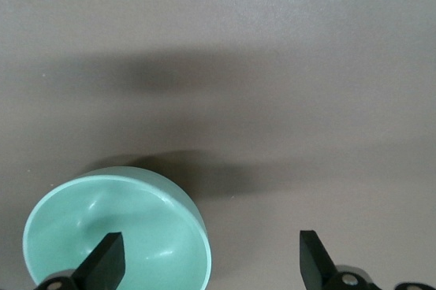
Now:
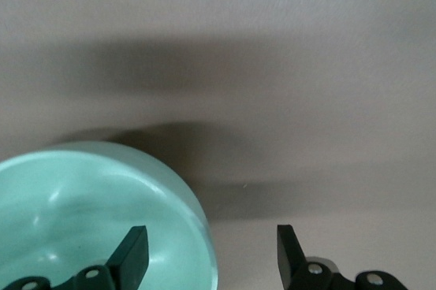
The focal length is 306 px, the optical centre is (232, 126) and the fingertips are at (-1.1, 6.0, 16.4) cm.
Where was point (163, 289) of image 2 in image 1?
[171, 275]
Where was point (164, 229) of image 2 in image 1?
[171, 230]
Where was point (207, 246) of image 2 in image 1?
[204, 242]
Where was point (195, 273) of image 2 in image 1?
[195, 264]
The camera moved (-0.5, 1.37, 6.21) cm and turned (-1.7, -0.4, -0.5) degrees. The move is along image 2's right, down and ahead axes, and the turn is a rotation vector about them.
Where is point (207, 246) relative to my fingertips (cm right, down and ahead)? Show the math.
Same point in image 1: (204, 242)
Lens distortion: small, but the point shifts too little to triangulate reliably
Estimated depth ≈ 15.8 cm
Right of the camera = (x − centre x) × depth / focal length = (207 − 232) × 15.8 / 306 = -1.3 cm
Down from the camera = (y − centre y) × depth / focal length = (246 − 126) × 15.8 / 306 = 6.2 cm
From the fingertips = (right, down, depth) − fingertips = (-1.3, 6.2, 15.8) − (-1.1, 6.0, 16.4) = (-0.2, 0.2, -0.6) cm
Would the fingertips close on that exact spot? yes
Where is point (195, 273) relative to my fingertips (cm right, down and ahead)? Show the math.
Same point in image 1: (195, 264)
Lens distortion: small
With the camera's turn undone = (195, 264) rotated by (1.7, 0.4, 0.5) degrees = (196, 253)
Parallax in y = 253 − 273 = -20 px
Pixels from centre = 253 − 126 = 127 px
Depth = (focal length × move down − pixels from centre × move ahead) / parallax = (306 × 1.37 − 127 × 6.21) / (-20) = (419.22 − 788.67) / (-20) = -369.45 / (-20) = 18.5 cm
Right of the camera = (x − centre x) × depth / focal length = (195 − 232) × 18.5 / 306 = -2.2 cm
Down from the camera = (y − centre y) × depth / focal length = (273 − 126) × 18.5 / 306 = 8.9 cm
From the fingertips = (right, down, depth) − fingertips = (-2.2, 8.9, 18.5) − (-1.1, 6.0, 16.4) = (-1.1, 2.9, 2.1) cm
Would the fingertips close on that exact spot? no
